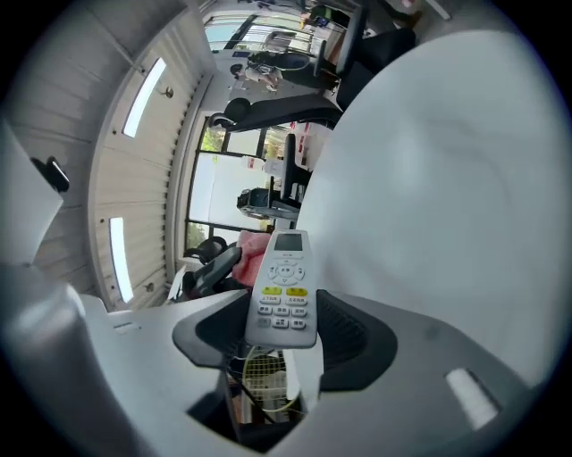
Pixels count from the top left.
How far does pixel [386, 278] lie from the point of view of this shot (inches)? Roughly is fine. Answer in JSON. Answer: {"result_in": 4}
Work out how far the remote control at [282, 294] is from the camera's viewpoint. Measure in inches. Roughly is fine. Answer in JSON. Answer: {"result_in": 4}
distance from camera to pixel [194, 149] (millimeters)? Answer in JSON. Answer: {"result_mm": 2675}
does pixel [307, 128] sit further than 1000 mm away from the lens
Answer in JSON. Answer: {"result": true}
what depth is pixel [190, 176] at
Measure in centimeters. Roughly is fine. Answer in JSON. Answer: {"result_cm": 286}
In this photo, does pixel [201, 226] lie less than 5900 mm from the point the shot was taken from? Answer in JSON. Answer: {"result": true}
